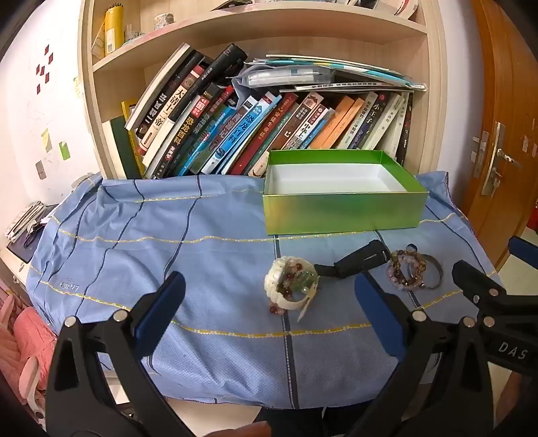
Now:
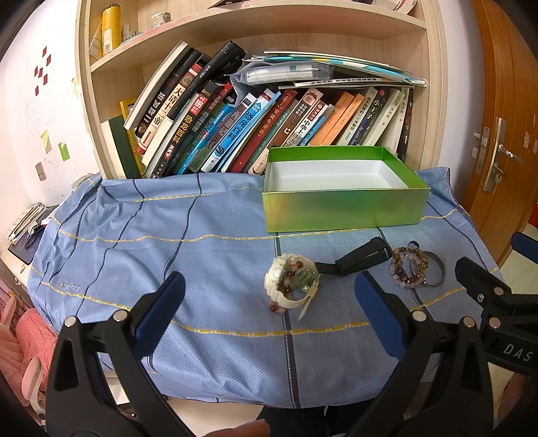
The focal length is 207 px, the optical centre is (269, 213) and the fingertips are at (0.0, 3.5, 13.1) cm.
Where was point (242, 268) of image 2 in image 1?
[242, 270]
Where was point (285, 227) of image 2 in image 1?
[284, 229]
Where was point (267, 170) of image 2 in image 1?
[267, 173]
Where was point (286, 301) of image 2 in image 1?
[286, 302]
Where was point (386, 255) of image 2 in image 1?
[384, 258]
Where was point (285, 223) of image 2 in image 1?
[285, 225]
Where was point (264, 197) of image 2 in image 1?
[265, 200]
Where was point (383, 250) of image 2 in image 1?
[381, 253]
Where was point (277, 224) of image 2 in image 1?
[276, 227]
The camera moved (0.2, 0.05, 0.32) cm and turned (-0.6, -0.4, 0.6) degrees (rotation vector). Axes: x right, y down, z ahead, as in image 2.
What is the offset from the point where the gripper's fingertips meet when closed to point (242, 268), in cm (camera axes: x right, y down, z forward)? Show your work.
Match in image 1: (242, 270)
Lens distortion: small
With the camera's turn undone = (242, 270) rotated by (0.6, 0.4, -0.6) degrees = (244, 268)
Shift in x = 244 - 242 = 2 px, too small to triangulate
Depth ≈ 27.0 cm
Right of the camera ≈ -3.6 cm
Down from the camera ≈ 7.4 cm
From the fingertips = (right, down, depth) - fingertips = (-3.6, 7.4, 27.0) - (0.0, 3.5, 13.1) = (-3.6, 3.9, 13.9) cm
If I closed now, would that point be between the fingertips? no
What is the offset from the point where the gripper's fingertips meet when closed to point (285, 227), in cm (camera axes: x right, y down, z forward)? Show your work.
Match in image 1: (284, 229)
Lens distortion: small
With the camera's turn undone = (284, 229) rotated by (0.6, 0.4, -0.6) degrees = (286, 227)
Shift in x = 286 - 285 = 1 px, too small to triangulate
Depth ≈ 31.8 cm
Right of the camera = (x - centre x) × depth / focal length = (285 - 269) × 31.8 / 207 = 2.5 cm
Down from the camera = (y - centre y) × depth / focal length = (227 - 213) × 31.8 / 207 = 2.2 cm
From the fingertips = (right, down, depth) - fingertips = (2.5, 2.2, 31.8) - (0.0, 3.5, 13.1) = (2.5, -1.3, 18.7) cm
If I closed now, would that point be between the fingertips? no
